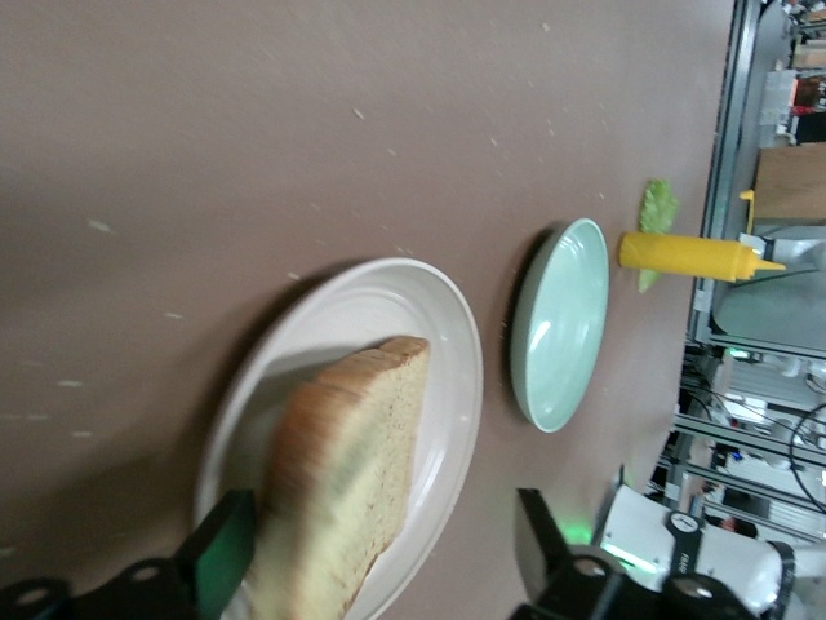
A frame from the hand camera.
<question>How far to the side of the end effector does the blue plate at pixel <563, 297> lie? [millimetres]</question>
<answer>right 149</answer>
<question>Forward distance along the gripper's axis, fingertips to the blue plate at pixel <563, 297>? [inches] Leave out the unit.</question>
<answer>12.5</answer>
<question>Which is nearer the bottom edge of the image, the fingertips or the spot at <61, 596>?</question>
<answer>the spot at <61, 596></answer>
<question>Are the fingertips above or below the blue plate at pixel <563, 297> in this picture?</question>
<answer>below</answer>
